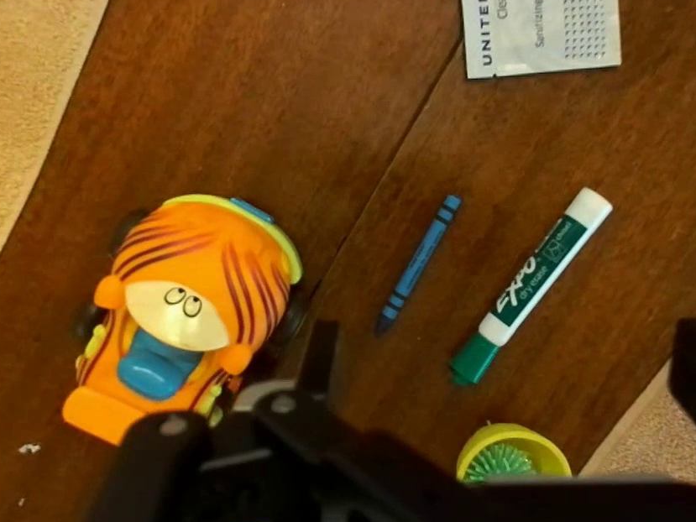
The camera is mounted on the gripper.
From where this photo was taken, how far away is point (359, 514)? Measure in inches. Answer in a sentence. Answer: From where the picture was taken, point (359, 514) is about 3.5 in away.
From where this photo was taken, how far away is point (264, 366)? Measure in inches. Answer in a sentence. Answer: From where the picture was taken, point (264, 366) is about 13.0 in away.
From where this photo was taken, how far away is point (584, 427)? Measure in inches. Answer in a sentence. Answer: From where the picture was taken, point (584, 427) is about 13.3 in away.
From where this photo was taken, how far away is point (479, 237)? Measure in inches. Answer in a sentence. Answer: From where the picture was taken, point (479, 237) is about 12.8 in away.
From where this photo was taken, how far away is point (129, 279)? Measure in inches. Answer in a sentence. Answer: From where the picture was taken, point (129, 279) is about 10.8 in away.
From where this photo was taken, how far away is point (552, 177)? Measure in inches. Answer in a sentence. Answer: From where the picture was taken, point (552, 177) is about 12.5 in away.
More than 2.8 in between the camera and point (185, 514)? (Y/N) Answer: Y
